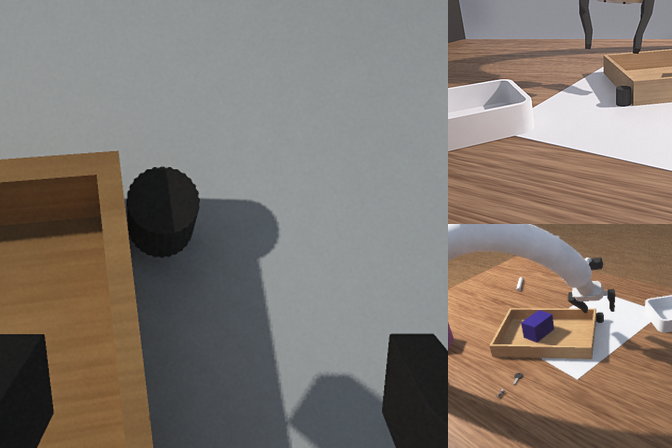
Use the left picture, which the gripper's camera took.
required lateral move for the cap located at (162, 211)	left
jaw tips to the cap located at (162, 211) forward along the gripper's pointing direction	2.7 inches
